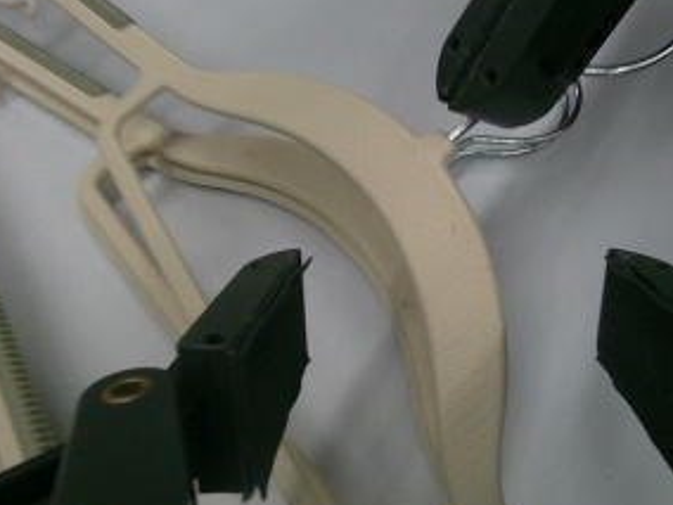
[request] Depth of the metal hook at x=543, y=138 minus depth of the spot at pixel x=425, y=238?
[reply] 2.0 inches
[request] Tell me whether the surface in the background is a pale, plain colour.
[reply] Yes, it is.
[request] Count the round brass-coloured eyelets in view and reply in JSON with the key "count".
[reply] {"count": 1}
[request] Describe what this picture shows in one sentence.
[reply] Cream-coloured plastic hangers with metal hooks lie on a pale grey-white surface, with black gripper parts around them.
[request] Find the depth of the spot at pixel x=27, y=477.
[reply] 2.6 inches
[request] Are the camera and the spot at pixel x=565, y=160 separated by more than 10 inches?
[reply] Nope
[request] Out of the spot at pixel x=581, y=176 and the spot at pixel x=586, y=347, which is closer in?
[reply] The spot at pixel x=586, y=347
